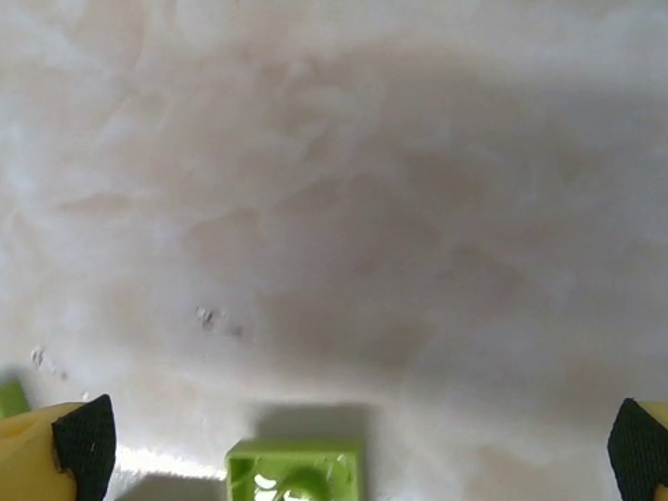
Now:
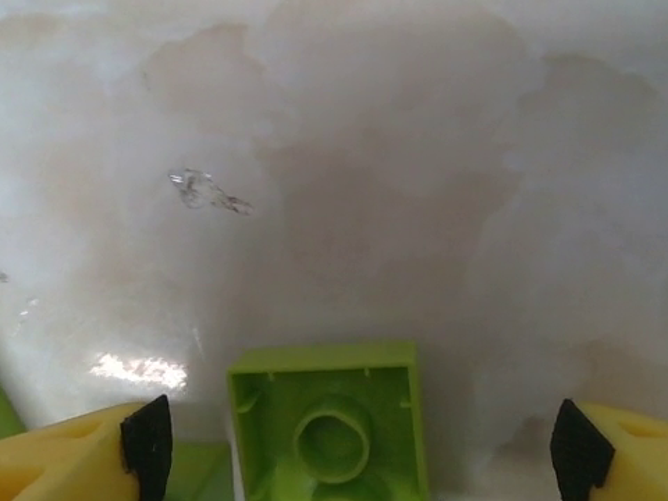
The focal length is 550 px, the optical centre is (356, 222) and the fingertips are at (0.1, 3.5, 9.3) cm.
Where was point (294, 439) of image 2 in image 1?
out of view
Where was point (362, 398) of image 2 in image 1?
[322, 481]
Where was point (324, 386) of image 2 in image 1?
[296, 470]
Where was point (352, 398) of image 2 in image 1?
[315, 480]
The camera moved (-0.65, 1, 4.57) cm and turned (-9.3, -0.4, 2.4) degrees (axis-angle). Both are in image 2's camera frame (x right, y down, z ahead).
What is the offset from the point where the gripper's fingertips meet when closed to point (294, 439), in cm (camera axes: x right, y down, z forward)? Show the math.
Match in image 1: out of view, so can't triangulate
Estimated depth ≈ 9.2 cm
Right of the camera = (x − centre x) × depth ÷ focal length = (294 − 356) × 9.2 ÷ 550 = -1.0 cm
Down from the camera = (y − centre y) × depth ÷ focal length = (439 − 222) × 9.2 ÷ 550 = 3.6 cm
From the fingertips = (right, down, depth) − fingertips = (-1.0, 3.6, 9.2) − (0.1, 3.5, 9.3) = (-1.1, 0.1, -0.1) cm
Between the fingers? yes
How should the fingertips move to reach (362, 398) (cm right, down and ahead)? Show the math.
Match in image 1: (322, 481)
Lens distortion: small
Without the rotation = (322, 481) rotated by (9.3, 0.4, -2.4) degrees = (336, 380)
Shift in x = 336 − 362 = -26 px
Pixels from centre = 336 − 356 = -20 px
Depth = (focal length × move right − pixels from centre × move ahead) ÷ shift = (550 × (-0.65) − (-20) × 4.57) ÷ (-26) = (-357.5 − (-91.4)) ÷ (-26) = -266.1 ÷ (-26) = 10.2 cm
Right of the camera = (x − centre x) × depth ÷ focal length = (362 − 356) × 10.2 ÷ 550 = 0.1 cm
Down from the camera = (y − centre y) × depth ÷ focal length = (398 − 222) × 10.2 ÷ 550 = 3.3 cm
From the fingertips = (right, down, depth) − fingertips = (0.1, 3.3, 10.2) − (0.1, 3.5, 9.3) = (0.0, -0.2, 0.9) cm
Between the fingers? maybe
